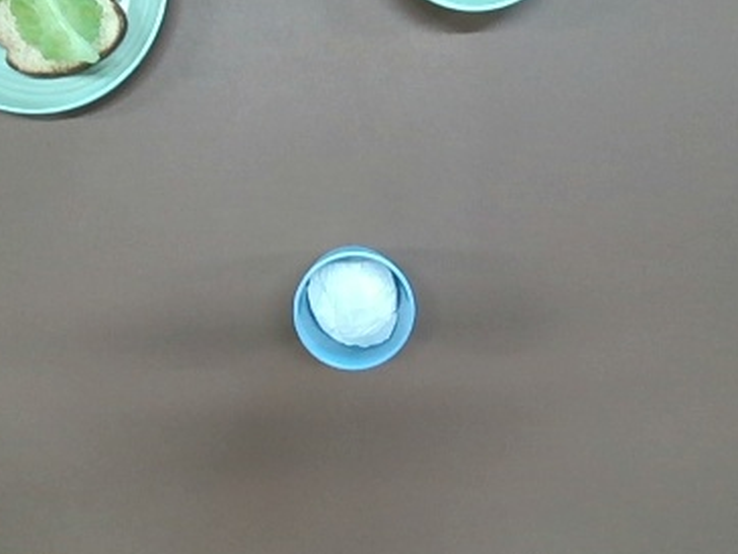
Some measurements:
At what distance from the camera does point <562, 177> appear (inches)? Approximately 23.8 inches.
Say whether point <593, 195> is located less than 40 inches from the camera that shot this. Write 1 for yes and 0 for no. 1
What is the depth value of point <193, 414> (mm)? Depth: 625 millimeters.
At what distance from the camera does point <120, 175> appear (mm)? Roughly 590 millimeters.
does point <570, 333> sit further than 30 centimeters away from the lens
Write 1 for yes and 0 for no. 1
